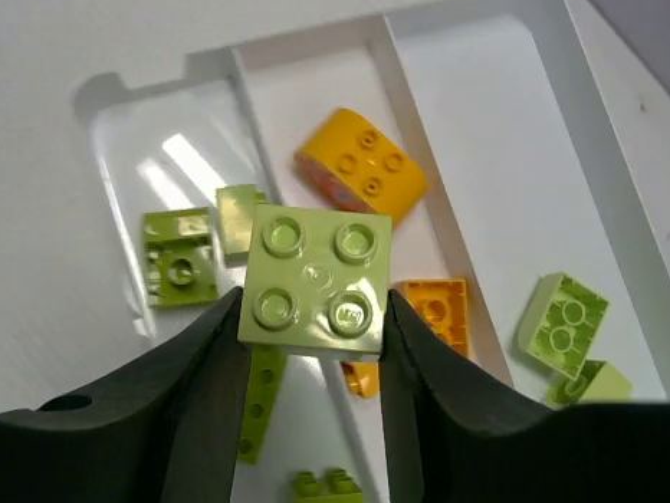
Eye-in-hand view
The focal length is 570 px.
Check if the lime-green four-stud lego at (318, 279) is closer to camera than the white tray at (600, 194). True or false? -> true
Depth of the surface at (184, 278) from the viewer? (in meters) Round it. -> roughly 0.27 meters
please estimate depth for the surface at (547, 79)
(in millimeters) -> roughly 333 millimeters
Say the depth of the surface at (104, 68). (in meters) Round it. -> roughly 0.29 meters
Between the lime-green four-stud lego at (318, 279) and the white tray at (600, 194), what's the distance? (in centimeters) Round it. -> roughly 26 centimeters
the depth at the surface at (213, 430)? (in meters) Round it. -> roughly 0.10 meters
